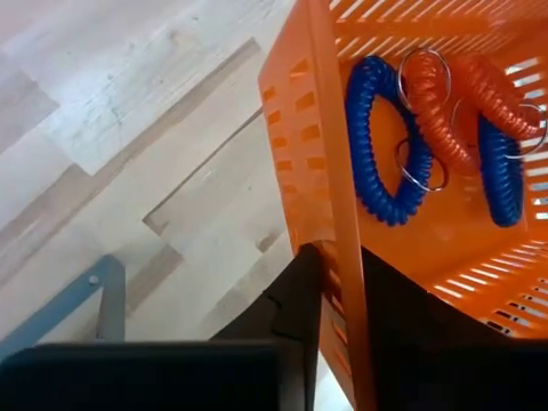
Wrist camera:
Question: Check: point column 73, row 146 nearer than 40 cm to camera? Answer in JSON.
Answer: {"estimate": true}

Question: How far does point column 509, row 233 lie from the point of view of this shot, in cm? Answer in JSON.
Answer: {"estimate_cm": 17.1}

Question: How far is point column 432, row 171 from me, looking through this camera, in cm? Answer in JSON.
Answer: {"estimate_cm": 15.6}

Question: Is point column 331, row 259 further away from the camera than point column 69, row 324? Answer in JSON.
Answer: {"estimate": false}

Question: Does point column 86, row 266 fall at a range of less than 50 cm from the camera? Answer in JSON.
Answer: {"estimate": true}

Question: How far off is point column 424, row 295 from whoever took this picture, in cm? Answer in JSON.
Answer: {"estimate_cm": 7.2}

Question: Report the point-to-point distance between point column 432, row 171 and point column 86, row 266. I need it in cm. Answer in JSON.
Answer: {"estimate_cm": 23.4}

